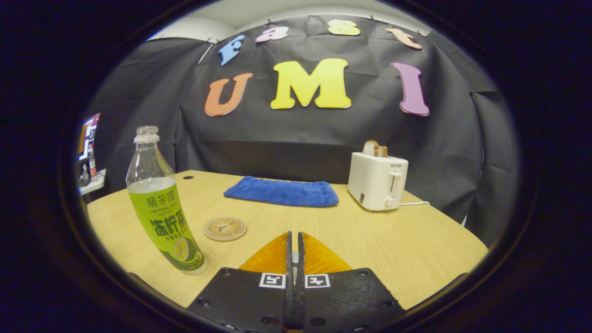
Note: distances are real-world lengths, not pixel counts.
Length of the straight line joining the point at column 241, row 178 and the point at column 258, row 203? roughly 11 inches
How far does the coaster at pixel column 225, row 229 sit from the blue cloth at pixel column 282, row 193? I get 9 inches.
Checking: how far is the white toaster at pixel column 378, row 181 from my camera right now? 13 inches, roughly.
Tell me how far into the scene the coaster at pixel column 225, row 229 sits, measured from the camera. It's about 10 inches away.
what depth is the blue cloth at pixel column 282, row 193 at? Estimated at 18 inches.
